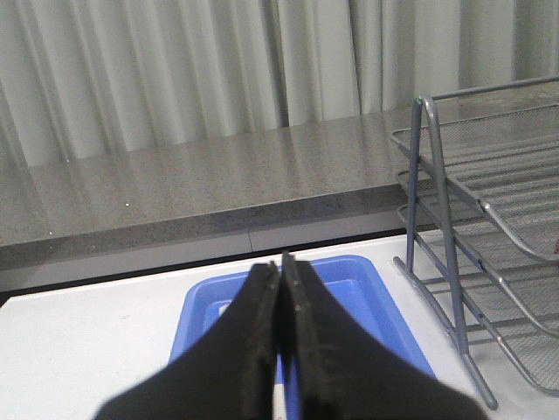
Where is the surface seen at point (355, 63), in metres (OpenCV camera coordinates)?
(0.208, -0.353, 1.195)

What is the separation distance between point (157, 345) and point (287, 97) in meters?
0.81

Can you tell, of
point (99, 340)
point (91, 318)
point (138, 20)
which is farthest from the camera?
point (138, 20)

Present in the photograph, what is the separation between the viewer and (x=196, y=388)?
63 mm

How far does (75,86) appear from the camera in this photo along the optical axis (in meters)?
1.19

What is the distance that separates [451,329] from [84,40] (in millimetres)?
1135

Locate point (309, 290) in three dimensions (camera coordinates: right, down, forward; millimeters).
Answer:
(7, 23, 98)

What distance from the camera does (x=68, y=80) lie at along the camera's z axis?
3.864ft

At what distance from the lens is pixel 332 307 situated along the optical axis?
0.09m

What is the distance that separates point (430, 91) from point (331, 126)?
1.092 feet

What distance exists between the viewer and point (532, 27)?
3.888ft

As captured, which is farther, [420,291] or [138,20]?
[138,20]

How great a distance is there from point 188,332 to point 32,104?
98.9 cm

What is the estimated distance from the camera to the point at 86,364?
0.54 m

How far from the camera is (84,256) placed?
719 mm

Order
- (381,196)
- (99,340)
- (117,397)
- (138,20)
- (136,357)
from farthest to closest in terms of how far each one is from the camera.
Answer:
(138,20) > (381,196) > (99,340) > (136,357) > (117,397)

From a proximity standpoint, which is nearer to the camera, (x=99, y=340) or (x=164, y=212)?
(x=99, y=340)

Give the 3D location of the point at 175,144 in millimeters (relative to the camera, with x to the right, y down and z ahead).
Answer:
(-303, -132, 1237)

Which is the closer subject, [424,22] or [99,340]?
[99,340]

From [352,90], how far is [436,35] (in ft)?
0.89

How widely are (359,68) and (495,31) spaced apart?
1.270 feet

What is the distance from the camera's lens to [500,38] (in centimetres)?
119.4

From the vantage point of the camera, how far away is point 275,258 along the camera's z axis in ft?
2.36
